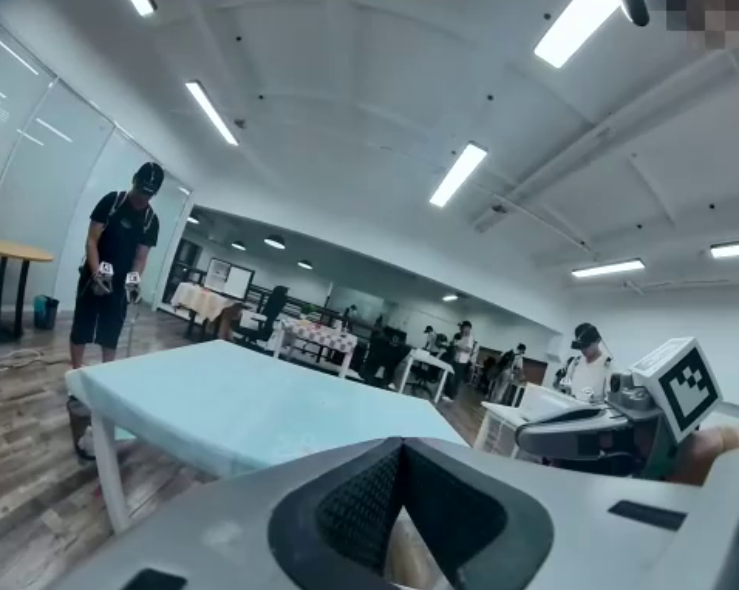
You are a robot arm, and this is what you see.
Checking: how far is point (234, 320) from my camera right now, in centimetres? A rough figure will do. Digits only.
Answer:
308
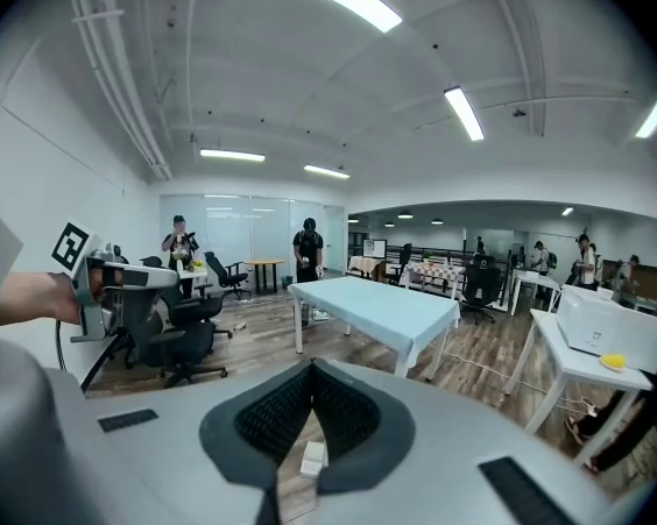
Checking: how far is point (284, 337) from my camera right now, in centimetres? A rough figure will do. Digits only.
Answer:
198
